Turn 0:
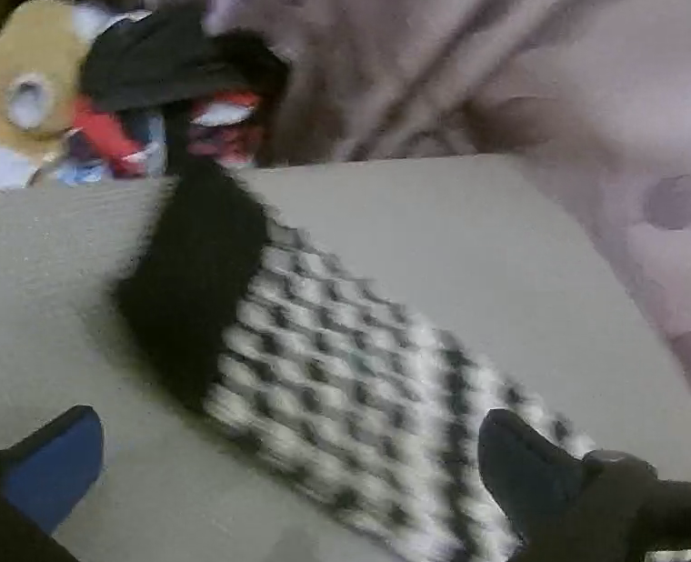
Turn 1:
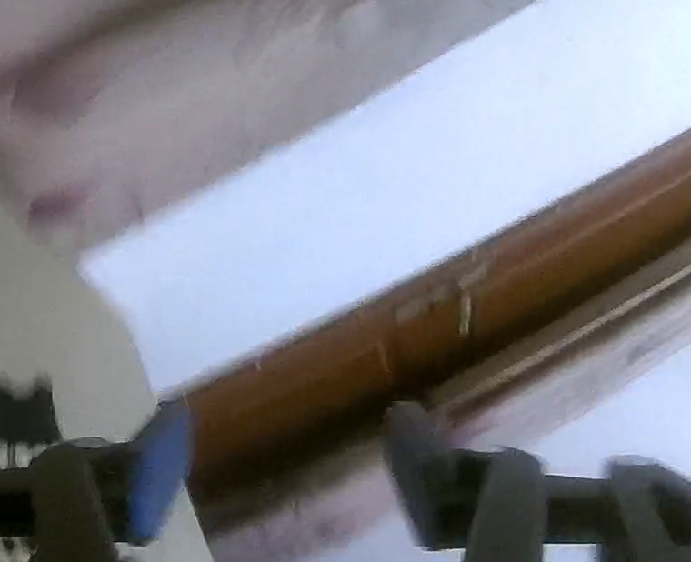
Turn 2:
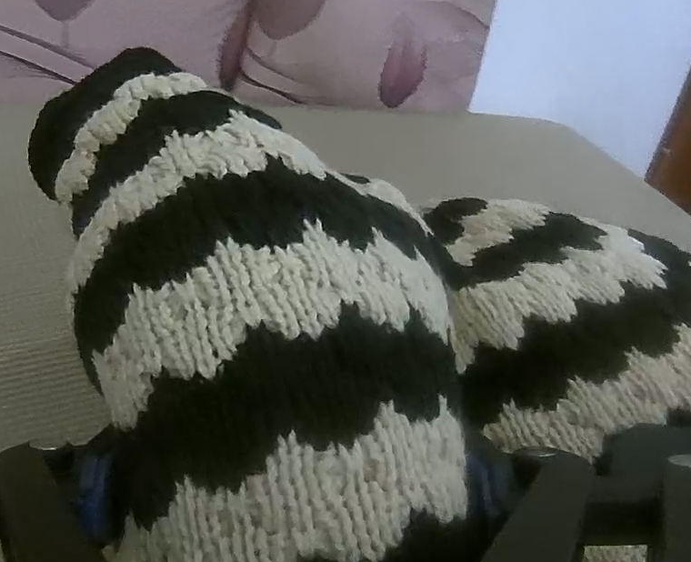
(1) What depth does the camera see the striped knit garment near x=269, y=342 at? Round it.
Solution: 4 inches.
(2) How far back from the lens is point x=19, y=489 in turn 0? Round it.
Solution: 4 inches.
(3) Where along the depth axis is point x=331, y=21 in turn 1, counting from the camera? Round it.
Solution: 21 inches.
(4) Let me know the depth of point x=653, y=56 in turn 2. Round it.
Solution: 30 inches.
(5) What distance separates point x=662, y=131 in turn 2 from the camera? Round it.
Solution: 35 inches.
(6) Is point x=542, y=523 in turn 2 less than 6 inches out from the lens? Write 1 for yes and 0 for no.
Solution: 1
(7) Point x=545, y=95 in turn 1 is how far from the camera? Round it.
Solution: 33 inches.
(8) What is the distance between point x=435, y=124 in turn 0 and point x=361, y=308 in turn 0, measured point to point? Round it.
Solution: 15 inches.
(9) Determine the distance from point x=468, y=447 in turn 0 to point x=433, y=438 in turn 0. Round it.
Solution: 1 inch.
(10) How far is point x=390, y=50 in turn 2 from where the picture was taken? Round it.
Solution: 22 inches.
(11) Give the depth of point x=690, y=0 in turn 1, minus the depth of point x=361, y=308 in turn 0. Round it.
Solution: 20 inches.
